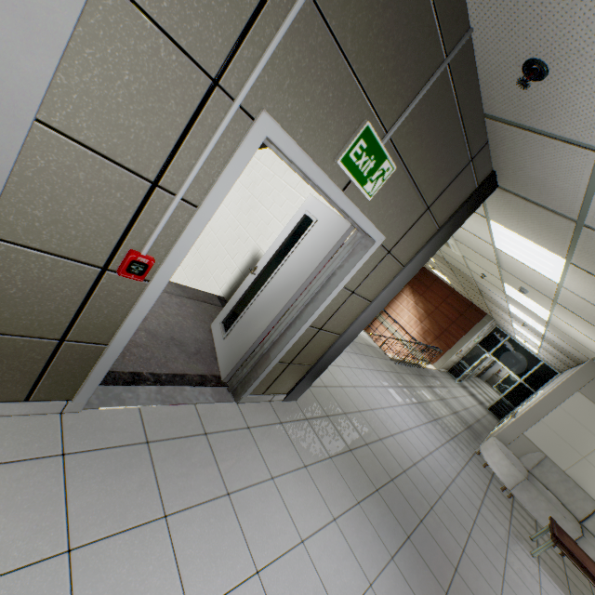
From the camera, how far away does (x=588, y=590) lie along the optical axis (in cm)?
519

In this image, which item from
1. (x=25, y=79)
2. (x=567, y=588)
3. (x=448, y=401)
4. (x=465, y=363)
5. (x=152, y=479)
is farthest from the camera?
(x=465, y=363)

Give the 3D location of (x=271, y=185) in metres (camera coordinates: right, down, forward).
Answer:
(-0.41, -1.81, 4.80)

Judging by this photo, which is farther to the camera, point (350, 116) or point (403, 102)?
point (403, 102)

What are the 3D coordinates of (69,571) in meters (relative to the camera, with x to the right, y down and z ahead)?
(-1.07, 1.28, 1.40)

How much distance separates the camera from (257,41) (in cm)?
121

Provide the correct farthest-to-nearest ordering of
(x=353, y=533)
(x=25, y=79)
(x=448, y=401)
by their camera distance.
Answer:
1. (x=448, y=401)
2. (x=353, y=533)
3. (x=25, y=79)

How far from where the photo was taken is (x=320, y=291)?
2752 millimetres

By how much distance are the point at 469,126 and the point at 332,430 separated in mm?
3505

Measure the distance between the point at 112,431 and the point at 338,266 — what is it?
2.13 meters

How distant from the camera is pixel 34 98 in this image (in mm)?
971

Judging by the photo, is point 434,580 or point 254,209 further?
point 254,209

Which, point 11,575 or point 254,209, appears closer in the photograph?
point 11,575

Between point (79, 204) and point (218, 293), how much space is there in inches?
148

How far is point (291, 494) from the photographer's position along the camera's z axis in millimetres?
2602

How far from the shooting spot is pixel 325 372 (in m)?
5.17

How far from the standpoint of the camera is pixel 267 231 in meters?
4.61

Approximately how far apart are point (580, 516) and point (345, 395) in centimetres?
568

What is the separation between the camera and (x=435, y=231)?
2984mm

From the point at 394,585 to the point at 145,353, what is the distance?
299 cm

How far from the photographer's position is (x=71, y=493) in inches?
63.9

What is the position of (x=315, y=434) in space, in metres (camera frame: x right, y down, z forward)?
(0.22, 1.63, 3.53)

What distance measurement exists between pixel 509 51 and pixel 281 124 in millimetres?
1359
